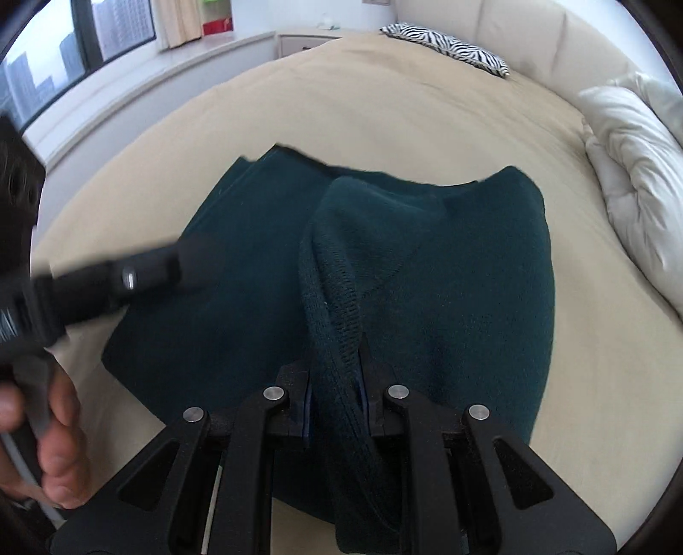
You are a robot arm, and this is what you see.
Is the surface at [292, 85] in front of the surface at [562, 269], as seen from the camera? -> no
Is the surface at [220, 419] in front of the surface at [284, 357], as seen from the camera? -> yes
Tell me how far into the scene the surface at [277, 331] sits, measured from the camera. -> 6.2 inches
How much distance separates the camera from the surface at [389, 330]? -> 5.7 inches
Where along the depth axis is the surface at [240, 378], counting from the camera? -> 5.8 inches
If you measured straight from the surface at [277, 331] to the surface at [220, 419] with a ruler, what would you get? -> 3.5 inches
